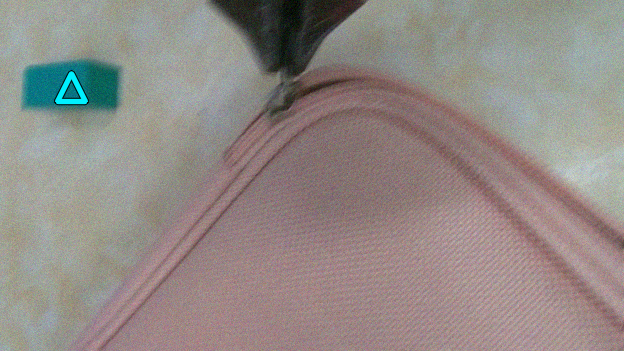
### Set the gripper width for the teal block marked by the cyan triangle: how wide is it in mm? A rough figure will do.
27

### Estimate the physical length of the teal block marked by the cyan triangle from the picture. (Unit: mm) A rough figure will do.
55

